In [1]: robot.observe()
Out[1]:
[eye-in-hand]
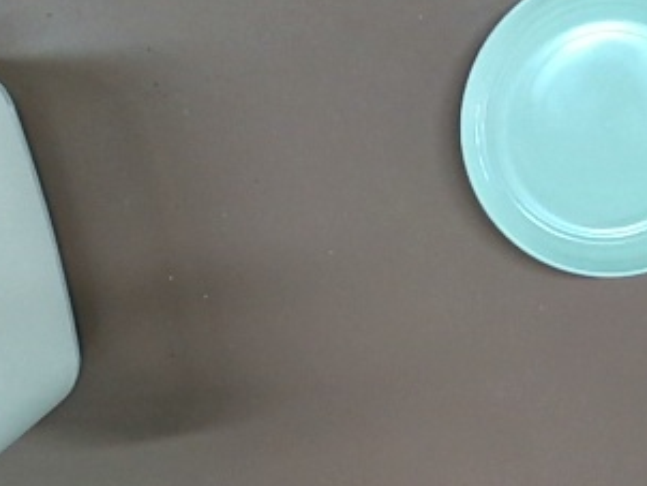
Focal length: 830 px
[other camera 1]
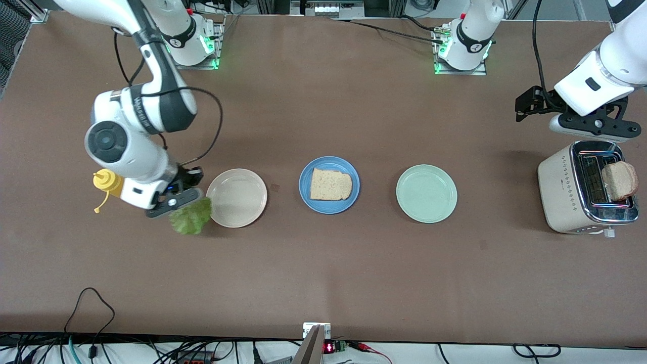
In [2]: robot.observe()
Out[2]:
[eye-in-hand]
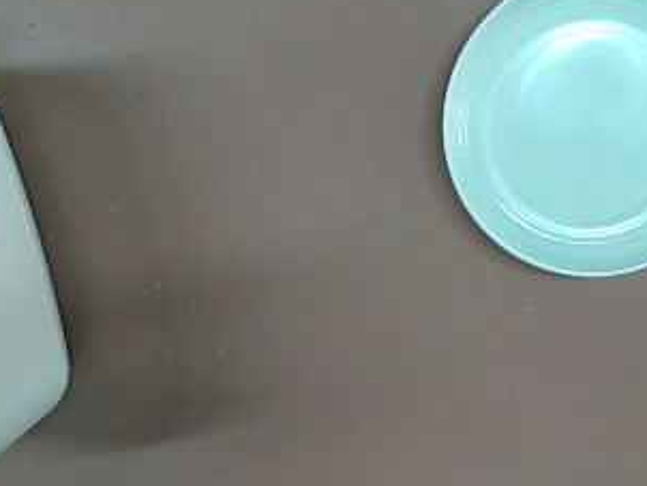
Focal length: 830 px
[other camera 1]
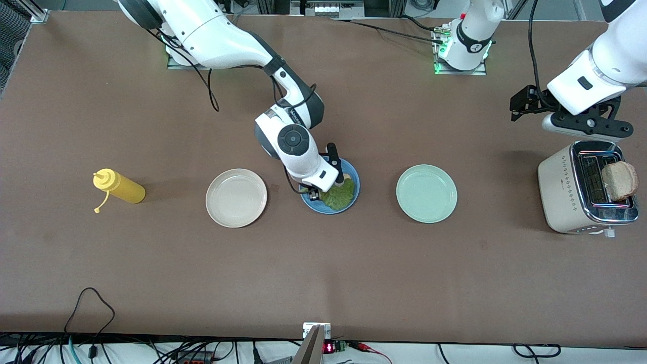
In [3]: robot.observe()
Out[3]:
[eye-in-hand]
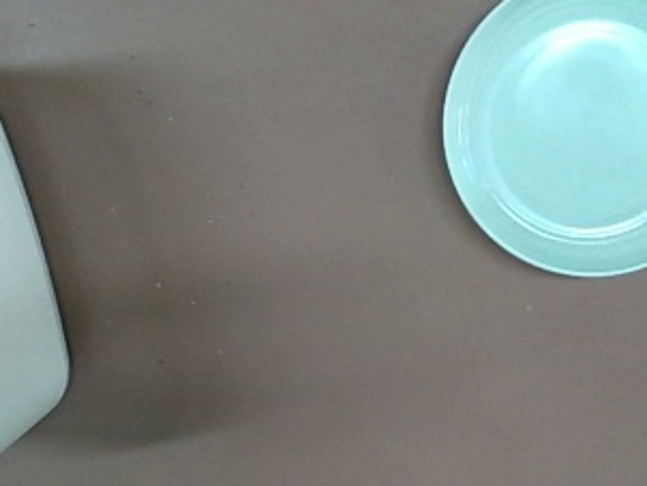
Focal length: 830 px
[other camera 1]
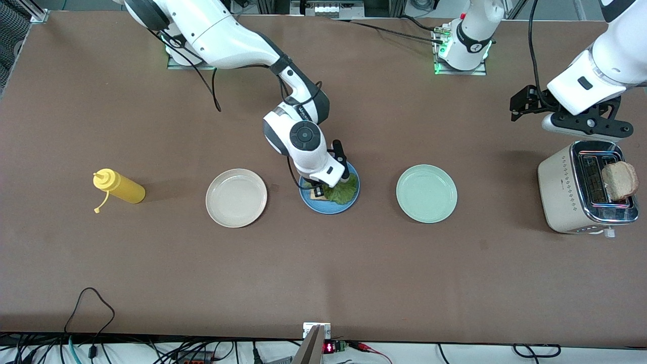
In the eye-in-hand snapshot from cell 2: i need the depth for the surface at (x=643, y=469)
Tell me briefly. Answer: The surface at (x=643, y=469) lies at roughly 57.9 centimetres from the camera.
